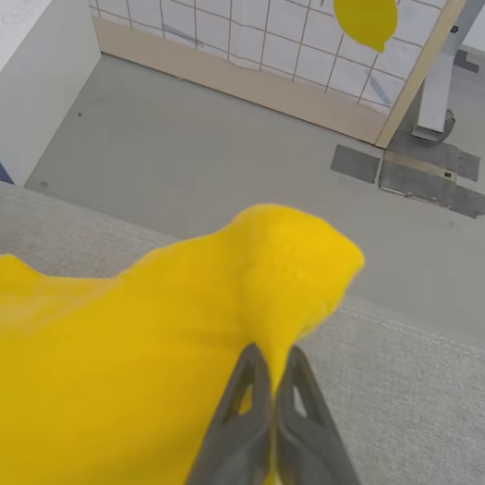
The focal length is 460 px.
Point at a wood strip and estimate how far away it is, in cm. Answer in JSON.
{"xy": [196, 66], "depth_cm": 68.7}
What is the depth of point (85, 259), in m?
0.245
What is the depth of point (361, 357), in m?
0.234
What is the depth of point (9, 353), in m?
0.190
